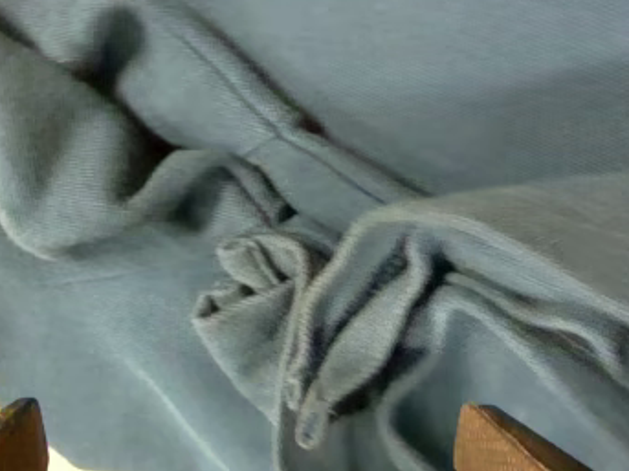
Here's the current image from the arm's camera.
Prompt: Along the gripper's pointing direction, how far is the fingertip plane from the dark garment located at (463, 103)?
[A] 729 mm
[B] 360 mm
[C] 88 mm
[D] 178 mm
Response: [C]

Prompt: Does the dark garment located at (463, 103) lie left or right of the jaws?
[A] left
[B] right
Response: [B]

